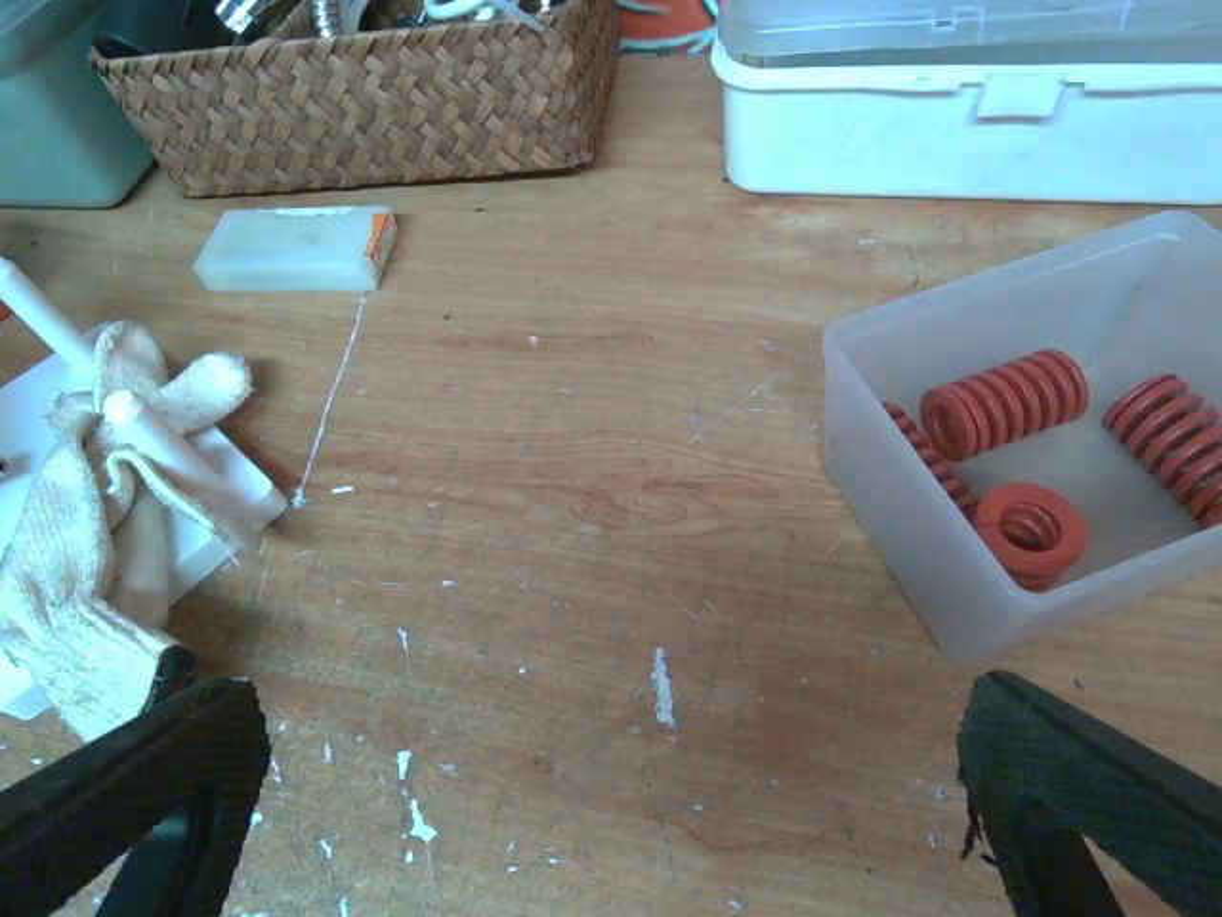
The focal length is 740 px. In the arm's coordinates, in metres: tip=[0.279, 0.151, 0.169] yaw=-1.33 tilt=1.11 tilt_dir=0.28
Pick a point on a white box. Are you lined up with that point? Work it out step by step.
White box: pixel (1121, 297)
Spot straight below the gripper: (660, 875)
Error right in the picture ≈ 0.186 m
Error up in the picture ≈ 0.188 m
Picture right, in the arm's axes = (cos(yaw), sin(yaw)) = (cos(-1.33), sin(-1.33)) = (0.238, -0.971)
Picture up, in the arm's axes = (-sin(yaw), cos(yaw)) = (0.971, 0.238)
Move = error right * picture right + error up * picture up = 0.186 * (0.238, -0.971) + 0.188 * (0.971, 0.238) = (0.227, -0.136) m
Target = tip + move = (0.279, 0.151) + (0.227, -0.136) = (0.506, 0.015) m
Distance to move = sqrt(0.227^2 + (-0.136)^2) = 0.265 m
Lined up (within 0.02 m)? 0.265 >= 0.02, so no
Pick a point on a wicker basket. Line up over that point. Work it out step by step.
Wicker basket: pixel (464, 100)
Spot straight below the gripper: (660, 875)
Error right in the picture ≈ -0.084 m
Error up in the picture ≈ 0.338 m
Picture right, in the arm's axes = (cos(yaw), sin(yaw)) = (cos(-1.33), sin(-1.33)) = (0.238, -0.971)
Picture up, in the arm's axes = (-sin(yaw), cos(yaw)) = (0.971, 0.238)
Move = error right * picture right + error up * picture up = -0.084 * (0.238, -0.971) + 0.338 * (0.971, 0.238) = (0.308, 0.162) m
Target = tip + move = (0.279, 0.151) + (0.308, 0.162) = (0.587, 0.313) m
Distance to move = sqrt(0.308^2 + 0.162^2) = 0.348 m
Lined up before the move (within 0.02 m)? 0.348 >= 0.02, so no
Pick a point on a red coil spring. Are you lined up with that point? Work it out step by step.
Red coil spring: pixel (1037, 392)
Spot straight below the gripper: (660, 875)
Error right in the picture ≈ 0.148 m
Error up in the picture ≈ 0.152 m
Picture right, in the arm's axes = (cos(yaw), sin(yaw)) = (cos(-1.33), sin(-1.33)) = (0.238, -0.971)
Picture up, in the arm's axes = (-sin(yaw), cos(yaw)) = (0.971, 0.238)
Move = error right * picture right + error up * picture up = 0.148 * (0.238, -0.971) + 0.152 * (0.971, 0.238) = (0.183, -0.108) m
Target = tip + move = (0.279, 0.151) + (0.183, -0.108) = (0.462, 0.043) m
Distance to move = sqrt(0.183^2 + (-0.108)^2) = 0.212 m
Lined up (within 0.02 m)? 0.212 >= 0.02, so no
